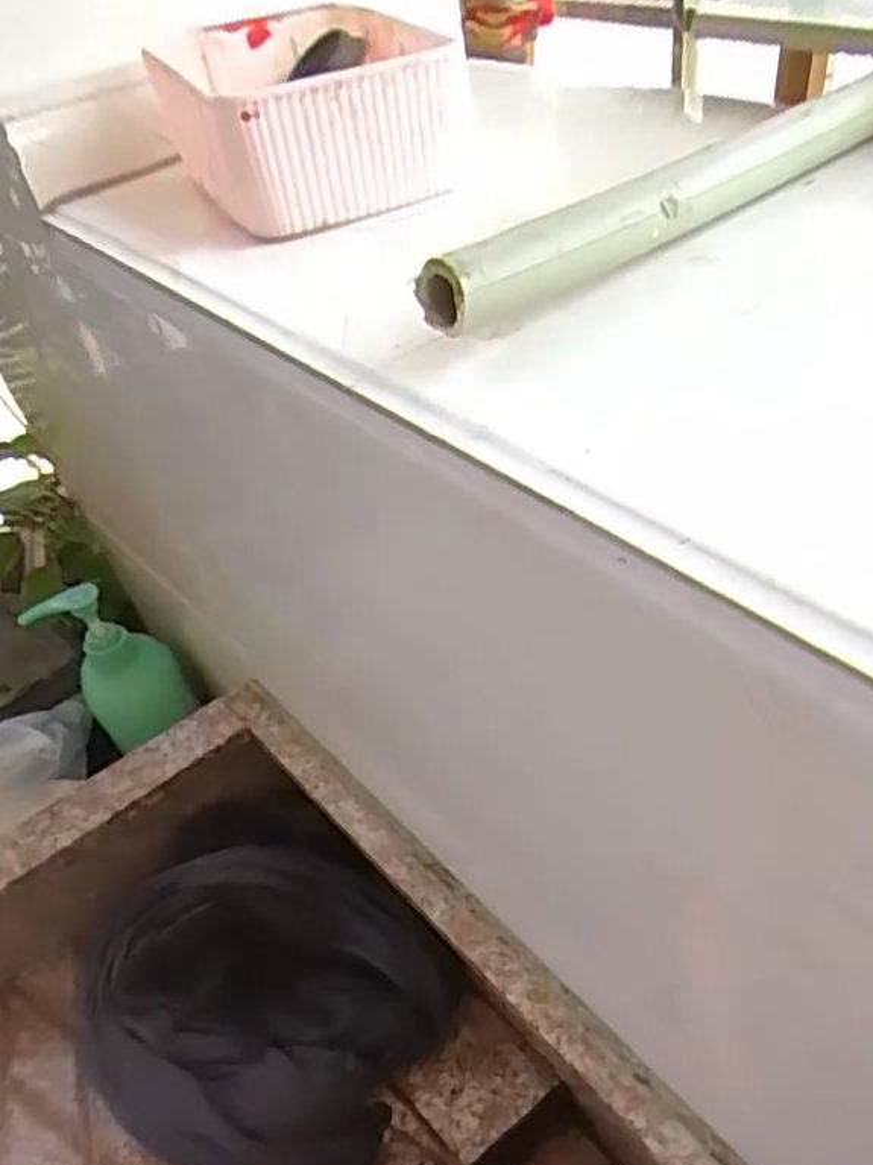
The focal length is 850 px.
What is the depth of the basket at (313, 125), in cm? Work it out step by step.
Edge pixels: (160, 115), (469, 115)
True size ≈ 12.6 cm
Size in the image = 469 - 160 = 309 px
Distance from the camera = focal length · true size / size in the image = 850 · 12.6 / 309 = 34.7 cm
